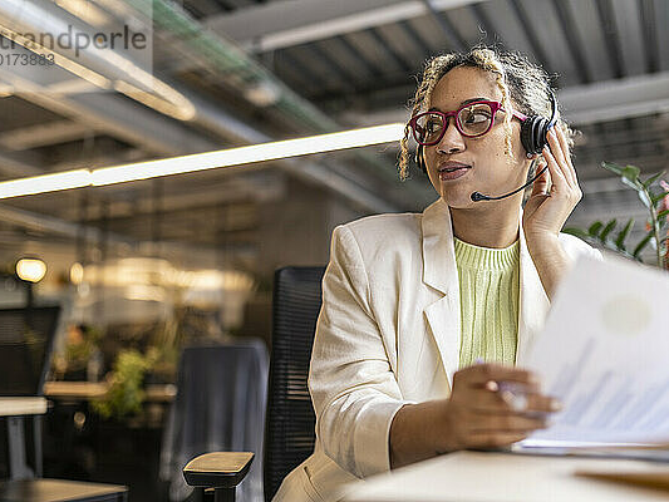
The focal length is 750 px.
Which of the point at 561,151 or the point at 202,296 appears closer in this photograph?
the point at 561,151

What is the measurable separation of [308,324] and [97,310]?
25.5 feet

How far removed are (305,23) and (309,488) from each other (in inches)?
156

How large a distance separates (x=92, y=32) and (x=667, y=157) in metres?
6.18

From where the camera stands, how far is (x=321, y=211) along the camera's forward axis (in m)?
8.80

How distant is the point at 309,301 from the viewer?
1756mm

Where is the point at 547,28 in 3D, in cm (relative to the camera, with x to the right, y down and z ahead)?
(157, -164, 547)

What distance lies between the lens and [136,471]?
4877mm

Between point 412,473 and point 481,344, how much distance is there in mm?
788

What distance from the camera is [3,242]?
14.5ft

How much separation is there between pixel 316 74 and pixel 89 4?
271 centimetres

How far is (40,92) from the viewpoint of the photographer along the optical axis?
5.12 metres

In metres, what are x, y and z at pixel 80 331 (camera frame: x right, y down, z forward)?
(-2.14, 0.68, 6.33)

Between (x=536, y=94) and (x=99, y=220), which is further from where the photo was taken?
(x=99, y=220)

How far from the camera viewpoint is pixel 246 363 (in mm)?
3800

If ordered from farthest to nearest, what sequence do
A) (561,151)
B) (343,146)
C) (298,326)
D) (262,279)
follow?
(262,279), (343,146), (298,326), (561,151)

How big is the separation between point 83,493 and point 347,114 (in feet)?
17.6

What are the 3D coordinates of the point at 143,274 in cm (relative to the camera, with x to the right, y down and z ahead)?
(-242, 29, 949)

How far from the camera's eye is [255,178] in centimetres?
932

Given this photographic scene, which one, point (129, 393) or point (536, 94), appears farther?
point (129, 393)

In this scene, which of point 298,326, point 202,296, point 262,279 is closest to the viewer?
point 298,326

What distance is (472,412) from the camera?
0.76 m

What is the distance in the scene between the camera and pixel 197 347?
3837 millimetres
